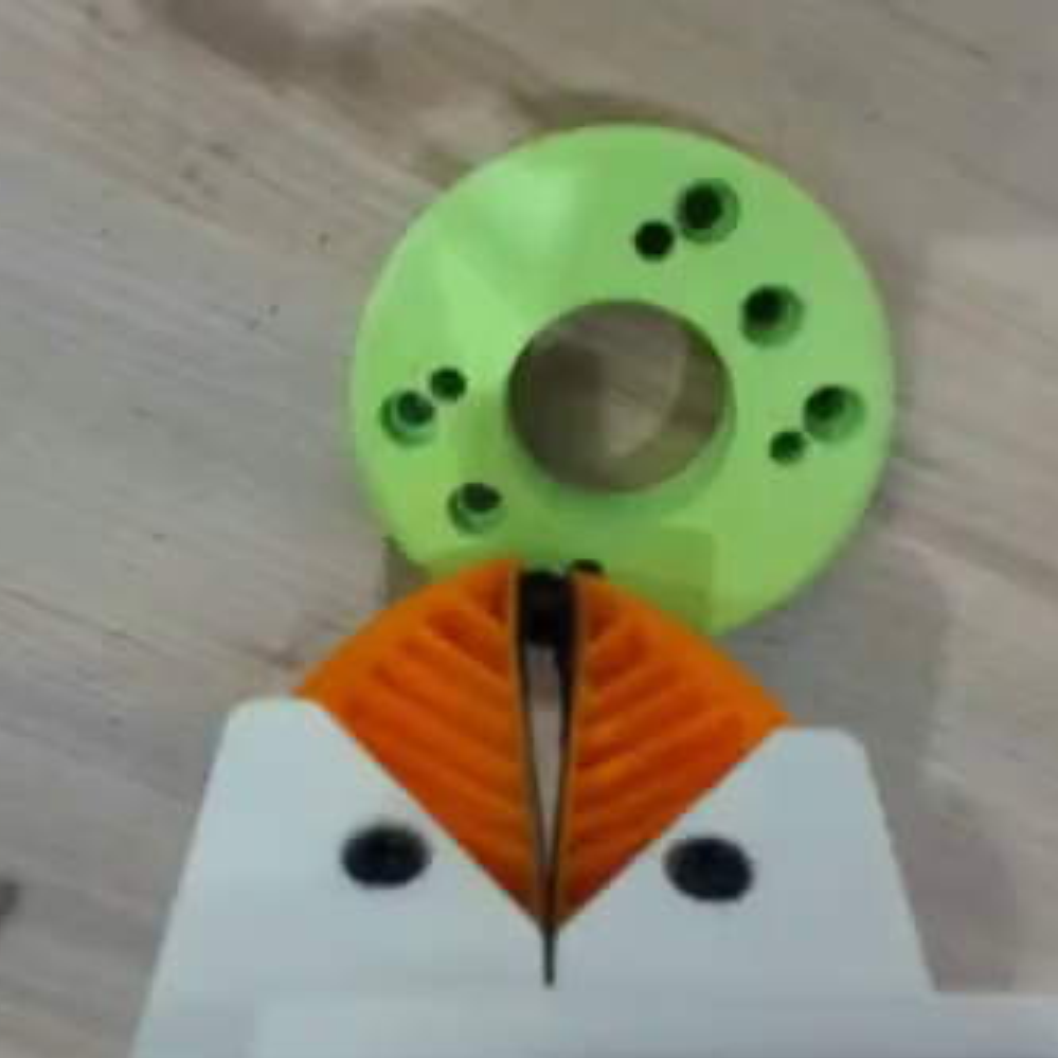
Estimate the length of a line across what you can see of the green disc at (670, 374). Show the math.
Real span ~ 8.9 cm
Opposite edges: (367, 313), (890, 420)
Span in pixels = sqrt((890 - 367)**2 + (420 - 313)**2) = 534 px
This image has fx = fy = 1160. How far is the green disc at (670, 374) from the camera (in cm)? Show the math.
Depth = focal length * real span / span in pixels = 1160 * 8.9 / 534 = 19.3 cm
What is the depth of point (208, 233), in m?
0.205
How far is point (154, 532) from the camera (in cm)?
22.5
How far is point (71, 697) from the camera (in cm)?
23.8
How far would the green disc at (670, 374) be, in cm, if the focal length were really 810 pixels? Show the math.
Depth = focal length * real span / span in pixels = 810 * 8.9 / 534 = 13.5 cm
